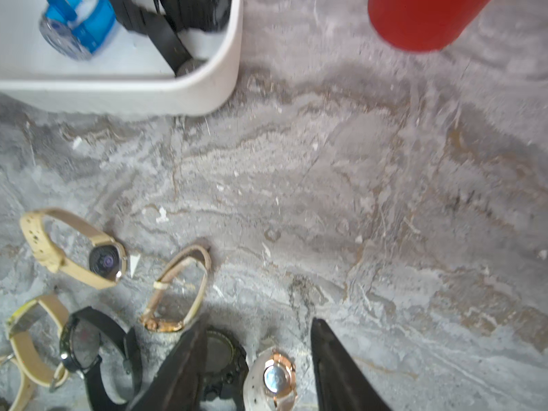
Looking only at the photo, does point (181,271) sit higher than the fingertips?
yes
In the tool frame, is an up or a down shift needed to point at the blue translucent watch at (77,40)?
up
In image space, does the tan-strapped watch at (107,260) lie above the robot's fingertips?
yes
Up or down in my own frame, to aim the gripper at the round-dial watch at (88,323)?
down
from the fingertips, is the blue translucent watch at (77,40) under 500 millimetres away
yes
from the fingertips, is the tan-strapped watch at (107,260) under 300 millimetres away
yes
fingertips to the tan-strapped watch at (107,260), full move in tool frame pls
146 millimetres left / 53 millimetres down / 106 millimetres forward
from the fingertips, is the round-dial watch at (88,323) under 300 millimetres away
yes
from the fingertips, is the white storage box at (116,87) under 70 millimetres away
no
